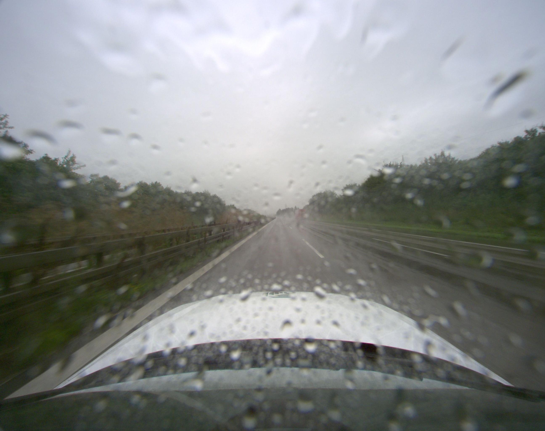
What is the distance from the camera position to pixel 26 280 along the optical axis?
3.89 metres

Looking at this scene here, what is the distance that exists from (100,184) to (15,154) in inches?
393

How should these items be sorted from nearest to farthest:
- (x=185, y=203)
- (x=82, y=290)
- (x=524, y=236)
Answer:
(x=82, y=290) → (x=524, y=236) → (x=185, y=203)

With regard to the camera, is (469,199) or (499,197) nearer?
(499,197)

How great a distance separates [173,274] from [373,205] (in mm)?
42476

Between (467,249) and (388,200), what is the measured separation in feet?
109

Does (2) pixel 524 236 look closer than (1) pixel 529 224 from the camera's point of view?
Yes

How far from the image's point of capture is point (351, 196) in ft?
183

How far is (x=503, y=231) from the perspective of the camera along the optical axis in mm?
12856

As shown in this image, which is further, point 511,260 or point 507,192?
point 507,192

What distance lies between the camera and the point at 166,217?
8821 mm

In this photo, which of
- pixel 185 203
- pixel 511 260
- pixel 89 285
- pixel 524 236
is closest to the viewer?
pixel 89 285

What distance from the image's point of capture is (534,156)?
16.0 meters

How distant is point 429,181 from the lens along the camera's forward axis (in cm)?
2767

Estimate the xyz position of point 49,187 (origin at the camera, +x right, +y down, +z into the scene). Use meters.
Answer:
(-29.11, -3.45, 26.22)

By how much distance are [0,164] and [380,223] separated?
5154cm

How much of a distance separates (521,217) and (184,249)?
21759 mm

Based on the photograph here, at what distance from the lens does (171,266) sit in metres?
6.29

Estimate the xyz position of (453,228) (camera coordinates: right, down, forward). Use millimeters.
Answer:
(16478, 1283, 18944)

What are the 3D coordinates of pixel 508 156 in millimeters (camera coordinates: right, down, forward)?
(19764, -4848, 17368)

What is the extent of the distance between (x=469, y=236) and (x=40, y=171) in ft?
159

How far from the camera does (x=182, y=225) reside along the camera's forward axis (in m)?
9.03

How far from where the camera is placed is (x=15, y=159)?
2683 centimetres
